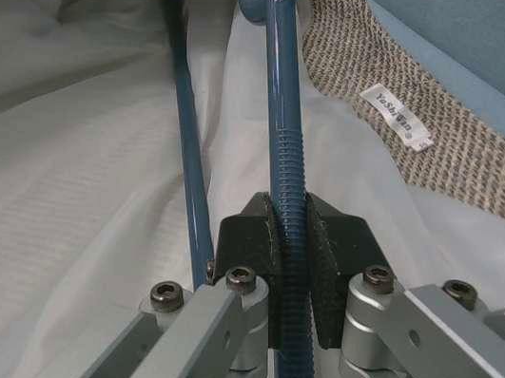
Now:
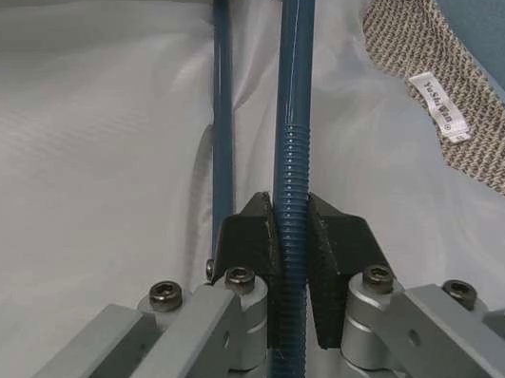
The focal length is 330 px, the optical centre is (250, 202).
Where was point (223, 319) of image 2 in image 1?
on the gripper
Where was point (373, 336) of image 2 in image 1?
on the gripper
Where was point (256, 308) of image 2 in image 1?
on the gripper
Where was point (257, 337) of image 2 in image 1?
on the gripper
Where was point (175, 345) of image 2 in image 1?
on the gripper
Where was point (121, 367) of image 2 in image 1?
on the gripper
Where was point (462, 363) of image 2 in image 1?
on the gripper
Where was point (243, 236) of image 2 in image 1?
on the gripper
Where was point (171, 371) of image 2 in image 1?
on the gripper
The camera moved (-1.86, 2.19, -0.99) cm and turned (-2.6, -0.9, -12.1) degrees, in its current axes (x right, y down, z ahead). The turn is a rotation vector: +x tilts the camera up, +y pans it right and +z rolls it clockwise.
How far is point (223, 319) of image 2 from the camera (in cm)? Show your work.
Match in image 1: it moves with the camera, so can't triangulate
Depth ≈ 8.9 cm
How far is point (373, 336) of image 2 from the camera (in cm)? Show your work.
Match in image 1: it moves with the camera, so can't triangulate
Depth ≈ 10.8 cm
